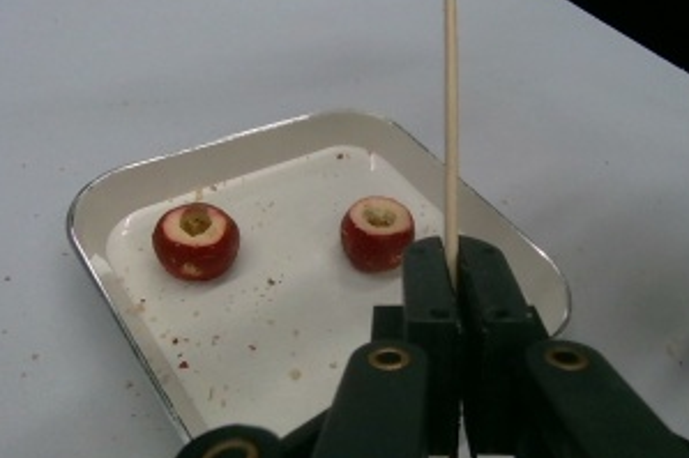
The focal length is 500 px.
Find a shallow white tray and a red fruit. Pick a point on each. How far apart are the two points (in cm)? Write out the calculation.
Shallow white tray: pixel (245, 337), depth ≈ 17.3 cm
Red fruit: pixel (197, 233), depth ≈ 18.2 cm
Offset in the image plane ≈ 4.1 cm
Depth offset = 18.2 − 17.3 = 0.9 cm
Distance = √(offset in the image plane² + depth offset²) = √(4.1² + 0.9²) = 4.2 cm
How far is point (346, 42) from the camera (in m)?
0.336
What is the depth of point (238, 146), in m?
0.218
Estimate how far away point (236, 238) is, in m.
0.184
